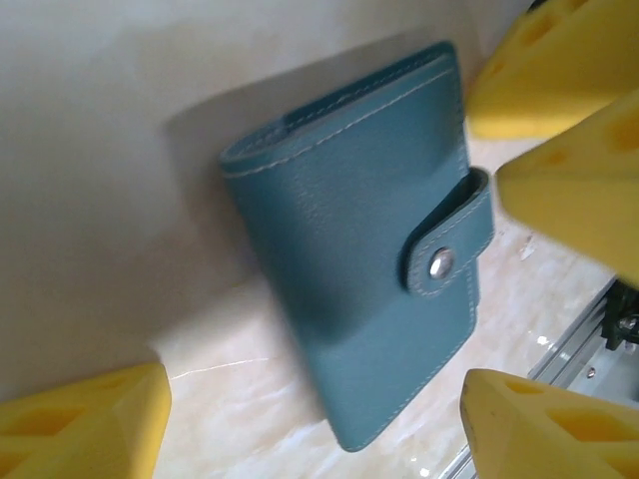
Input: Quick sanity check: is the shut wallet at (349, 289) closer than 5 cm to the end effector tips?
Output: Yes.
